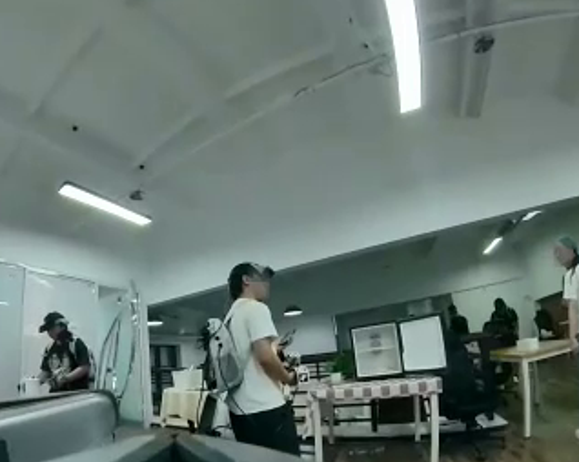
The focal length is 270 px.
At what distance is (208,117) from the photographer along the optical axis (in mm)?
3126

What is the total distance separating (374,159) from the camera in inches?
144.97

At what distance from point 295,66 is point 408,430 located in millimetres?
3755

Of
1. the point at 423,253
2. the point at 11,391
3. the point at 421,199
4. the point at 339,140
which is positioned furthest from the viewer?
the point at 423,253

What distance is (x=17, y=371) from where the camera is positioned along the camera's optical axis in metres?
1.69

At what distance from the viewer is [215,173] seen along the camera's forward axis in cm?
398.2

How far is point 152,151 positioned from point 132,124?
504 millimetres

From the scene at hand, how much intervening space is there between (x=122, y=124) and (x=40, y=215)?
5.656 ft

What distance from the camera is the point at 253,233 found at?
391.1cm

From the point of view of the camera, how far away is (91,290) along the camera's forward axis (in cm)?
314.3

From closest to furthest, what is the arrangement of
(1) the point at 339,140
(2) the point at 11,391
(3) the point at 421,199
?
(2) the point at 11,391
(3) the point at 421,199
(1) the point at 339,140

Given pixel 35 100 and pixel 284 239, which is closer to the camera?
pixel 35 100

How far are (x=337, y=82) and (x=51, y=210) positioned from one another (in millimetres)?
3923

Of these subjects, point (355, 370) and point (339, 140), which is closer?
point (355, 370)

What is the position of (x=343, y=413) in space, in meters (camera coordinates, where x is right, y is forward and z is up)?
(0.853, 3.210, -2.243)

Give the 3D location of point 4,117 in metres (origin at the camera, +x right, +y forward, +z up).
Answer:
(-2.648, 1.828, 1.428)

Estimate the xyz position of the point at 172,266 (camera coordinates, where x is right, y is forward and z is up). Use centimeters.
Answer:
(-187.5, 420.7, -53.2)

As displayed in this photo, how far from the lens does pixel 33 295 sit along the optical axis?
7.401ft

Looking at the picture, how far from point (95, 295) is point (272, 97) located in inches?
136.51

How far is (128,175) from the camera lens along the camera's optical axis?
3362 millimetres

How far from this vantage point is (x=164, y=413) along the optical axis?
2.25m

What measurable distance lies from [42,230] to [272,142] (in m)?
3.29

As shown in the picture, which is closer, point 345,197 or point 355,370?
point 355,370
